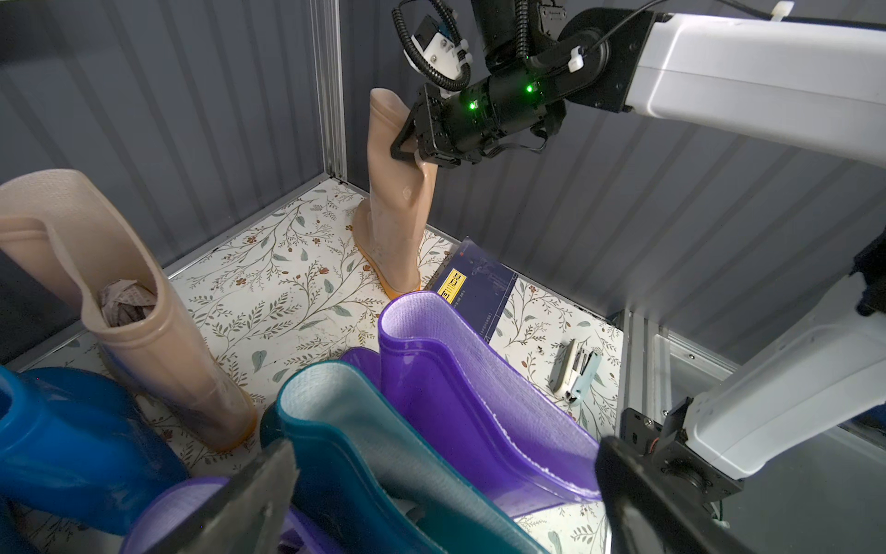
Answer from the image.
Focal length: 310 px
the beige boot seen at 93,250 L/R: Left.
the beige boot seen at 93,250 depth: 21.1 cm.
